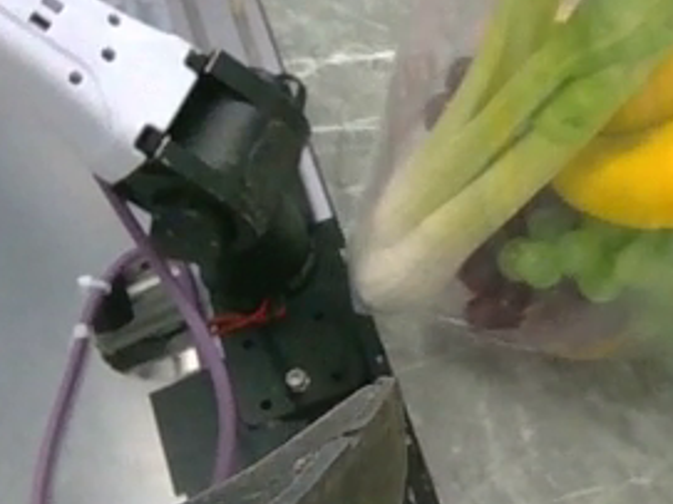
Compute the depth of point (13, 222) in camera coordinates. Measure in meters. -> roughly 0.727m
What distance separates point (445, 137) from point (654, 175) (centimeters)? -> roughly 9.7cm
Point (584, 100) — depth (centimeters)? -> roughly 36.5cm
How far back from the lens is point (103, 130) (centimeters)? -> roughly 51.5cm
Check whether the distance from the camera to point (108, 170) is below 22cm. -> no
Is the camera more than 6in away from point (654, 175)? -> yes
